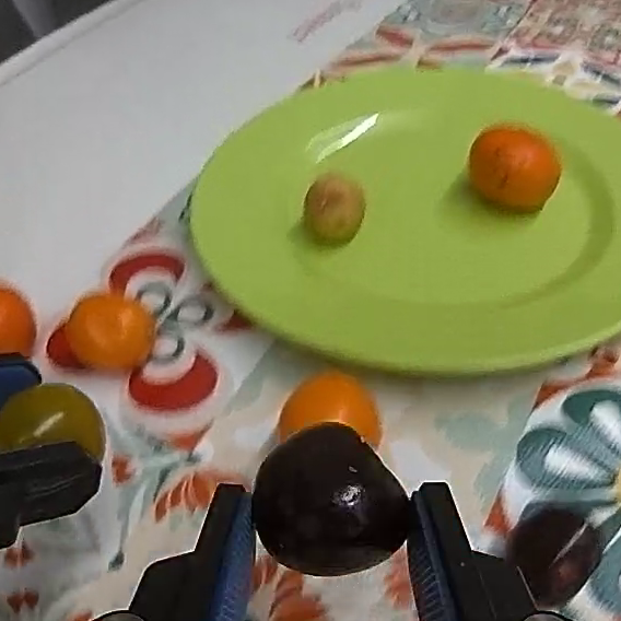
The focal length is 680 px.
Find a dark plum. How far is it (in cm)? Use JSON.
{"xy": [330, 511], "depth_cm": 11.1}
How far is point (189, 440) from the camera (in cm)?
22.7
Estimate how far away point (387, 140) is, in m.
0.337
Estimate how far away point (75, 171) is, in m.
0.364
